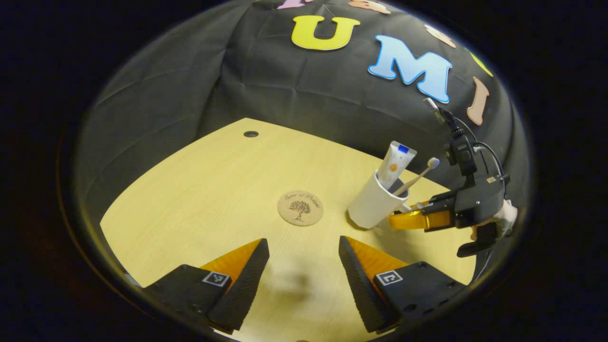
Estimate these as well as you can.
- Out of the round cork coaster located at (x=300, y=207) and the white cup located at (x=373, y=204), which one is the farther away?
= round cork coaster
- depth check: the spot at pixel (x=299, y=165) vs the spot at pixel (x=311, y=211), which is farther
= spot at pixel (x=299, y=165)
- Which is closest to the camera between the spot at pixel (x=280, y=109) and the wooden desktop located at (x=190, y=190)?
= wooden desktop located at (x=190, y=190)
- How far away does the spot at pixel (x=413, y=171) sit from the point where this was shot? Use inches. Leave out the unit.
= 26.5
- Depth of the spot at pixel (x=228, y=248) from the viewer? Use inches. Leave out the unit.
= 7.5
- Is the distance from the camera to the spot at pixel (x=257, y=265) greater than the distance to the spot at pixel (x=213, y=92)?
= No.
